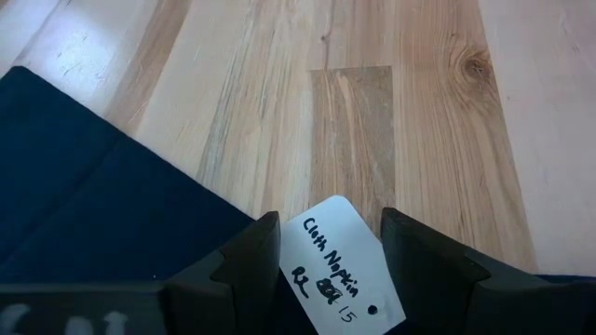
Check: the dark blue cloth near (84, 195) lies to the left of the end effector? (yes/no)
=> Yes
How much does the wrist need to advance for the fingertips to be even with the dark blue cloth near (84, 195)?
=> 4 centimeters
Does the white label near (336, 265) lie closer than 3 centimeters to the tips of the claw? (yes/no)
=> Yes
